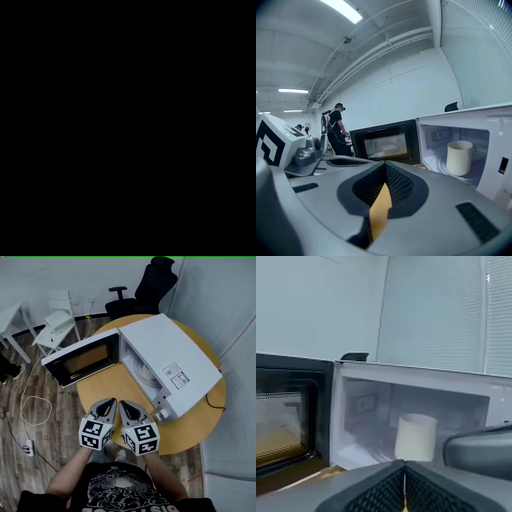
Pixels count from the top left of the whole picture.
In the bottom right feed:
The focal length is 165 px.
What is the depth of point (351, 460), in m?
0.330
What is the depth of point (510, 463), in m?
0.069
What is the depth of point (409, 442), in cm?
32.4
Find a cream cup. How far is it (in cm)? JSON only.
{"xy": [416, 435], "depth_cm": 32.1}
